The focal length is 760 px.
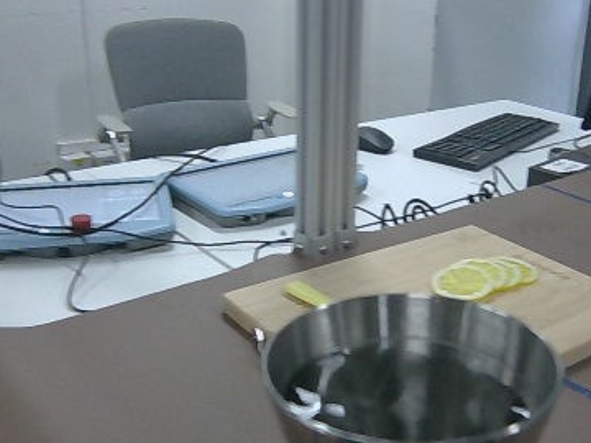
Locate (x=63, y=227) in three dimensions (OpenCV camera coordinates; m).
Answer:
(-0.309, 0.008, 1.043)

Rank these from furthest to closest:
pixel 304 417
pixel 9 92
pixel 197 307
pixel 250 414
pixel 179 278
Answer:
pixel 9 92, pixel 179 278, pixel 197 307, pixel 250 414, pixel 304 417

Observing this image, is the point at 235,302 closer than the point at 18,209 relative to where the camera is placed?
Yes

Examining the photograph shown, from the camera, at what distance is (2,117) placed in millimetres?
2478

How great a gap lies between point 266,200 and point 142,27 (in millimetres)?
1274

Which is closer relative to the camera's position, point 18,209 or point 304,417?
point 304,417

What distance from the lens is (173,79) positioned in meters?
2.342

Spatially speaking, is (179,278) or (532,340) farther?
(179,278)

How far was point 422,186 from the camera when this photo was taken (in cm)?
133.9

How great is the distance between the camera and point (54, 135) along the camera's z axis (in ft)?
8.538

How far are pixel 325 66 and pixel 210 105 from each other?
1710 millimetres

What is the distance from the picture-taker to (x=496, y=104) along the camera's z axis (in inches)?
78.33

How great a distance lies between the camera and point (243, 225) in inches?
45.04

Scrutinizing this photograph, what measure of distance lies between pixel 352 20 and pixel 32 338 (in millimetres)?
403

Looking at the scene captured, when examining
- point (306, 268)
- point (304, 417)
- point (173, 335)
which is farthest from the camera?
point (306, 268)

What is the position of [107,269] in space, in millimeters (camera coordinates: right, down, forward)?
(-240, 62, 998)

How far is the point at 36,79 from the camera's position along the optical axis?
98.83 inches

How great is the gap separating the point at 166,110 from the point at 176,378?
182.8 cm

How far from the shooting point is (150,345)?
2.086ft

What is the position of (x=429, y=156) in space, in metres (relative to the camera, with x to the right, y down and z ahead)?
(0.263, -0.128, 1.487)

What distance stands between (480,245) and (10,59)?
2.031 meters

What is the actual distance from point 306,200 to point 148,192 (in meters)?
0.477

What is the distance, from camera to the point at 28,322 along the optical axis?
0.872 meters
